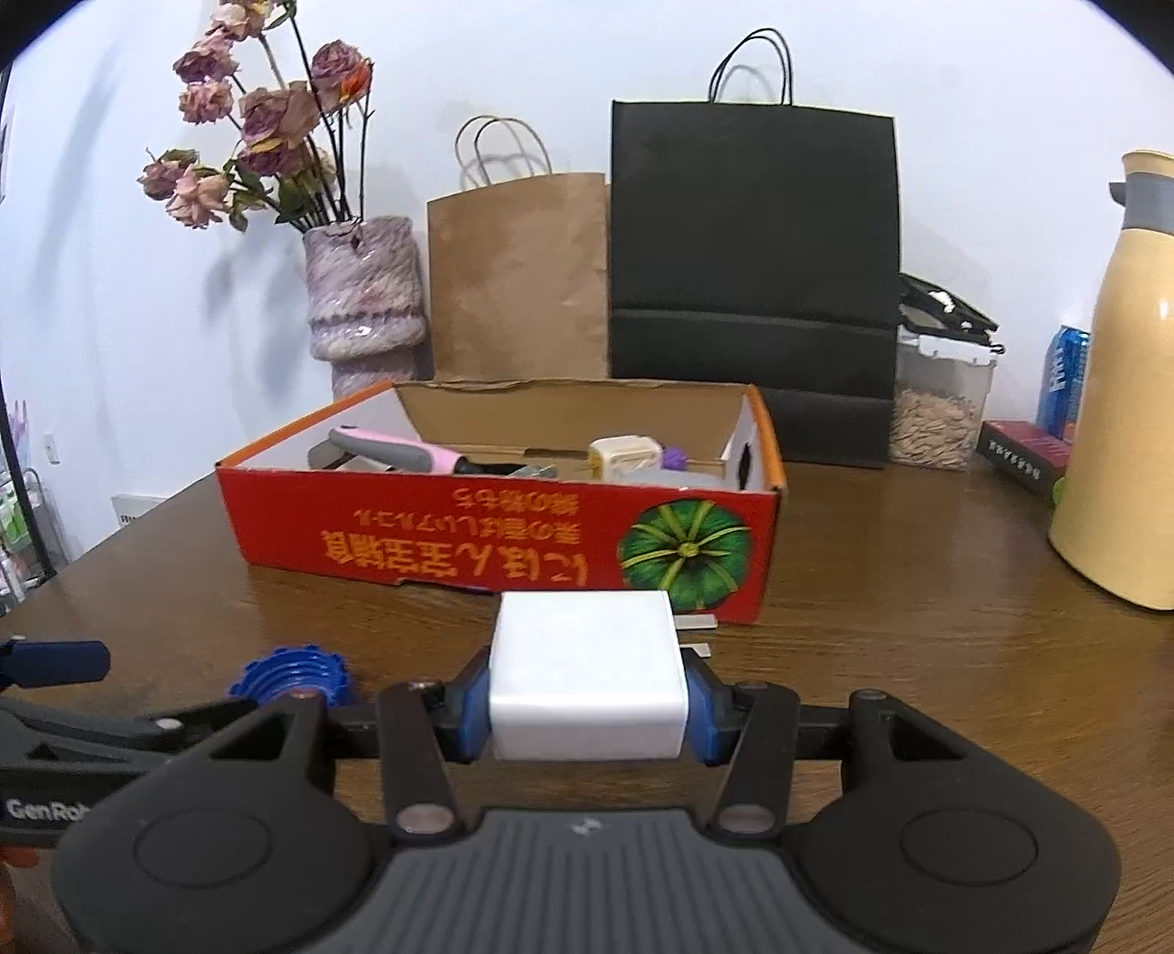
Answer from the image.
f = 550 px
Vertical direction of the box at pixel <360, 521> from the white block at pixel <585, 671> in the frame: up
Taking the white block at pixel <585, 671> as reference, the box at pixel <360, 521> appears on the left side in the photo.
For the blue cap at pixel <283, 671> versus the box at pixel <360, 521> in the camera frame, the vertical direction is down.
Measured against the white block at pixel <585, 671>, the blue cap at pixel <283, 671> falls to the left in the image.
